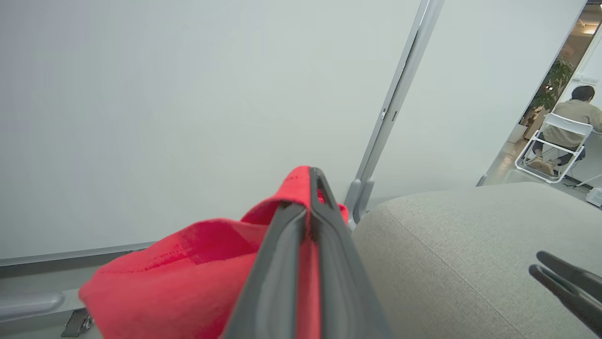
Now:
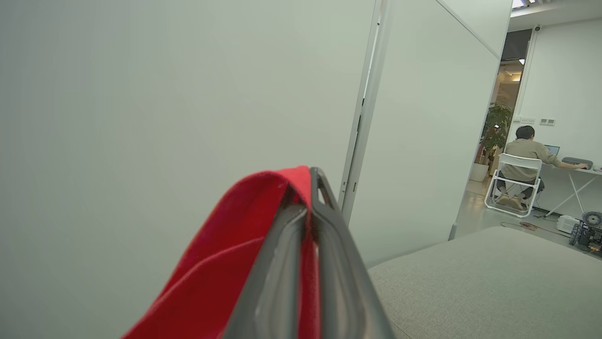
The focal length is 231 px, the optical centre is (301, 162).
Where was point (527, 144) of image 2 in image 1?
[582, 107]
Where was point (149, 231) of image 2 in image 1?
[181, 128]
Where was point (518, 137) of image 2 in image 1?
[573, 98]
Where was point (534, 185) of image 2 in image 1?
[575, 152]
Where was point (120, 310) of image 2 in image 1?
[153, 203]
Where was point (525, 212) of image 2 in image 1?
[555, 178]
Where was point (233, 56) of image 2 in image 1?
out of view
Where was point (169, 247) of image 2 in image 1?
[200, 148]
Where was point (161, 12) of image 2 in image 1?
out of view
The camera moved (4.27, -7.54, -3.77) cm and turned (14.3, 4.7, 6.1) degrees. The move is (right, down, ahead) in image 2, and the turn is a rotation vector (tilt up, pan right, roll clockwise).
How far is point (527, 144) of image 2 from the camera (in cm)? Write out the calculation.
Match in image 1: (582, 107)
Lens distortion: too large to triangulate
Estimated depth ~ 277.2 cm
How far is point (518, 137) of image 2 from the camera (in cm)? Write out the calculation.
Match in image 1: (573, 98)
Lens distortion: too large to triangulate
Estimated depth ~ 299.2 cm
